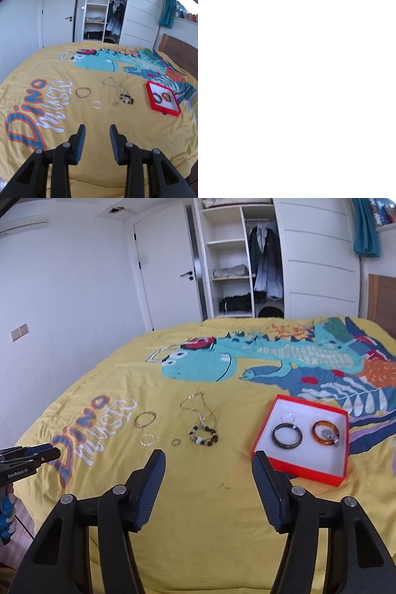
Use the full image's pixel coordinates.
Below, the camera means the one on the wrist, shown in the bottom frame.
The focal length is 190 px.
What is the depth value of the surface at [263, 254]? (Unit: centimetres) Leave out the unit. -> 123.1
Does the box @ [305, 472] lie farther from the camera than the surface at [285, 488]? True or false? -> true
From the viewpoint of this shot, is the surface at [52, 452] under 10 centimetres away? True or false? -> false
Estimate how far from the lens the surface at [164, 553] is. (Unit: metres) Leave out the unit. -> 0.233
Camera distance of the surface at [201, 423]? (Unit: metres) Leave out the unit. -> 0.486
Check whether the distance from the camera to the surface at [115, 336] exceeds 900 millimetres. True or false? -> true
